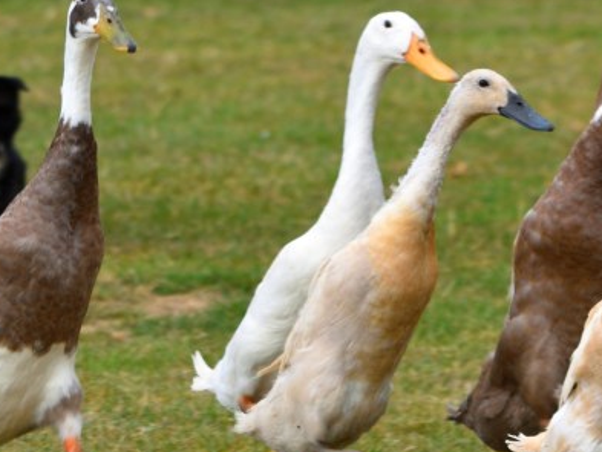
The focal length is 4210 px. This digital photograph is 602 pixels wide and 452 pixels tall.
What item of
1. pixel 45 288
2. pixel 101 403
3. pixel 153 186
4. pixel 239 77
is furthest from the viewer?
pixel 239 77

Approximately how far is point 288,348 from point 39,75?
71.5 feet

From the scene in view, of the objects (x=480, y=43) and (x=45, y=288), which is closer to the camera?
(x=45, y=288)

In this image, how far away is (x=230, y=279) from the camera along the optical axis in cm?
2214

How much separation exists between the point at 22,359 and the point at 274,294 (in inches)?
56.4

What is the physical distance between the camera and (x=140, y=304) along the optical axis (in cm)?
2130

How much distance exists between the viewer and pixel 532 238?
13984 mm

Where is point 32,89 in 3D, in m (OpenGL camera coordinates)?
(-2.20, 1.12, -34.58)

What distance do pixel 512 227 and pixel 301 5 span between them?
20.3 metres

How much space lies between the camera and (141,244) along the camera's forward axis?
78.6 feet

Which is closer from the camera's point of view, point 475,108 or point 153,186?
point 475,108

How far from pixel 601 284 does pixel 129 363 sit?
204 inches

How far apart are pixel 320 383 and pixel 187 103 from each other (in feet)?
66.0

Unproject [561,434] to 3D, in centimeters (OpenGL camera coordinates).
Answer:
(77, -61, -1239)

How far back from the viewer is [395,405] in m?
17.5

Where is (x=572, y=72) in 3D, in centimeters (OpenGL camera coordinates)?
(234, 132, -3626)

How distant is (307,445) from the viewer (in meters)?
13.6

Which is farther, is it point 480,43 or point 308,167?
point 480,43

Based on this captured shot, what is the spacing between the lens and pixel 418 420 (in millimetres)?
16914

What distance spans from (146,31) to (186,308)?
19348 millimetres

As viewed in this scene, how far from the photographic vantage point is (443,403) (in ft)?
57.6

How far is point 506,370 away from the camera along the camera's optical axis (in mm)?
14095

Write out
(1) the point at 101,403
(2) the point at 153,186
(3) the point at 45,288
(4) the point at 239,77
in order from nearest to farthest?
(3) the point at 45,288 < (1) the point at 101,403 < (2) the point at 153,186 < (4) the point at 239,77
